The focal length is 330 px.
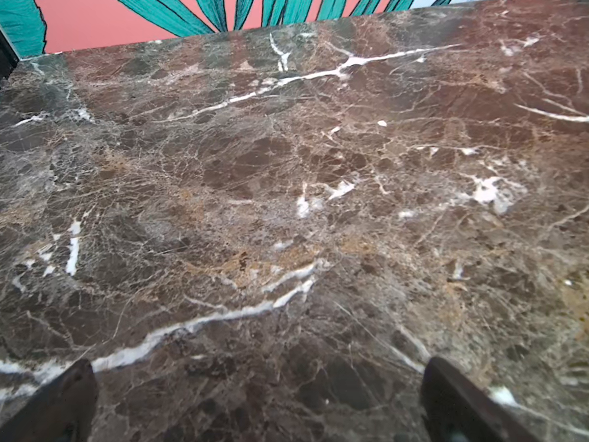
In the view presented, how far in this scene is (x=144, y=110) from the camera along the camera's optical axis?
27.1cm

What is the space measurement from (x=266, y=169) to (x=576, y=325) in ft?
0.596

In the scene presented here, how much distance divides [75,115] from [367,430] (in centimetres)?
30.6

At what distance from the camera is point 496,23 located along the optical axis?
1.103ft

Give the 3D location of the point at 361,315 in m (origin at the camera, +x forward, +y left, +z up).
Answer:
(0.177, -0.033, -0.044)

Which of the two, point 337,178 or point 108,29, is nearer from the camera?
point 337,178

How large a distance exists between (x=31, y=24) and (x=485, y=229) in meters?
0.483

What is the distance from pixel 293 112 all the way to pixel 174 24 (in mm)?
218

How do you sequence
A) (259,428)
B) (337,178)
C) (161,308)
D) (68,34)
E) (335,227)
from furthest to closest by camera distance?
(68,34) → (337,178) → (335,227) → (161,308) → (259,428)

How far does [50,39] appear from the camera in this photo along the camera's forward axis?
0.348 meters

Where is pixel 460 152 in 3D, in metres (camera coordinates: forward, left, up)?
(0.240, -0.114, 0.046)

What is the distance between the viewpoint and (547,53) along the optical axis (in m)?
0.306

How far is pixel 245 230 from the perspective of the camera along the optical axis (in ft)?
0.669

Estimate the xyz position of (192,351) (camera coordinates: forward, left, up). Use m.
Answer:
(0.165, 0.051, -0.060)

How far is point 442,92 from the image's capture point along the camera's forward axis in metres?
0.277

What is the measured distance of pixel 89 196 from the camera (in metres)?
0.219

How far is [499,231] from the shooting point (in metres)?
0.205

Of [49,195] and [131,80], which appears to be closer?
[49,195]

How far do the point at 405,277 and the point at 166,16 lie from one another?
0.367 meters

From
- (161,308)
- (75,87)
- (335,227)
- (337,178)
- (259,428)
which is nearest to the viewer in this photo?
(259,428)

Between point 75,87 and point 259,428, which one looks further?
point 75,87

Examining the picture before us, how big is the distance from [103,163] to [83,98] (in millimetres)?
96

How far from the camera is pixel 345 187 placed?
22.3cm
